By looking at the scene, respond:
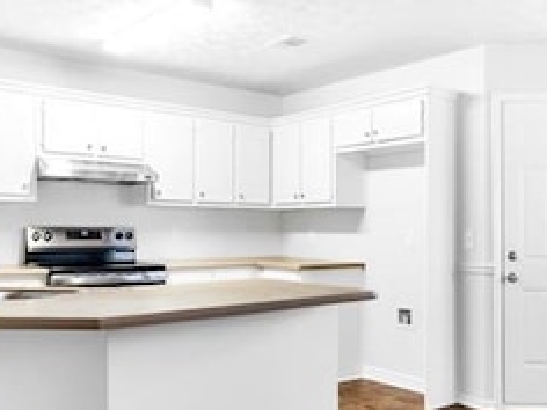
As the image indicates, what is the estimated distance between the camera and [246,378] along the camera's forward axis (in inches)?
109

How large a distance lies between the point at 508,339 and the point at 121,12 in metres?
3.21

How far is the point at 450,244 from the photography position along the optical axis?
4.51m

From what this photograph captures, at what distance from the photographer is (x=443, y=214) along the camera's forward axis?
4472mm

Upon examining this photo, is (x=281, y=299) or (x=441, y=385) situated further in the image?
(x=441, y=385)

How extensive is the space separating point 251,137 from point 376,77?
49.5 inches

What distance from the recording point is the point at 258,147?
6048 millimetres

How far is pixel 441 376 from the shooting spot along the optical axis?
4.41 meters

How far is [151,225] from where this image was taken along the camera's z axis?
18.9 feet

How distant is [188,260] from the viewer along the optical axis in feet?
19.0

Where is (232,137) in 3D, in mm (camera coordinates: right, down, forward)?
(-301, -572, 5903)

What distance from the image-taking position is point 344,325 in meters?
5.36

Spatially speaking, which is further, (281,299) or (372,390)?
(372,390)

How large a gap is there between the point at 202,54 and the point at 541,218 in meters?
2.71

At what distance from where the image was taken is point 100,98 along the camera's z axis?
5258mm

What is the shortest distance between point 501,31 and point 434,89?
0.59m

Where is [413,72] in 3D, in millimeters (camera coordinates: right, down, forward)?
(1124, -1026, 5112)

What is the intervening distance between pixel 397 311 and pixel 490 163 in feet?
4.86

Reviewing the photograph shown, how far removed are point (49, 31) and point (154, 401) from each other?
294 cm

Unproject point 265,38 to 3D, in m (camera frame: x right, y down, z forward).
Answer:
(-0.02, -1.11, 4.56)
